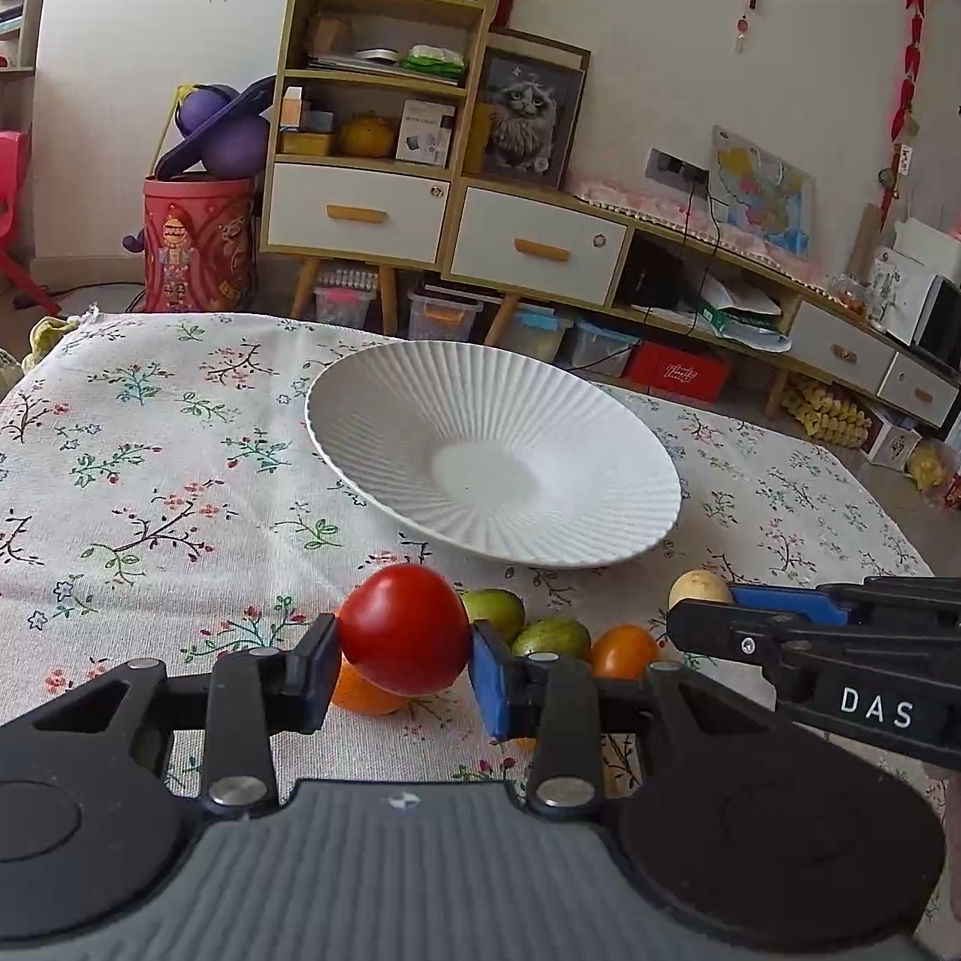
If a detector's box for the orange tomato at (625, 649) landed squarely on the red tomato at (405, 625), is the box displaced to the right or left of where it belongs? Answer in JSON. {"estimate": "left"}
Which direction, left or right, in the image should the red tomato at (405, 625) be carried to place it onto the orange tomato at (625, 649)? Answer in JSON. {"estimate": "right"}
A gripper starting at the camera moves straight at a fixed speed. Which of the red tomato at (405, 625) or the orange tomato at (625, 649) takes less time to reach? Answer in JSON. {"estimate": "the red tomato"}
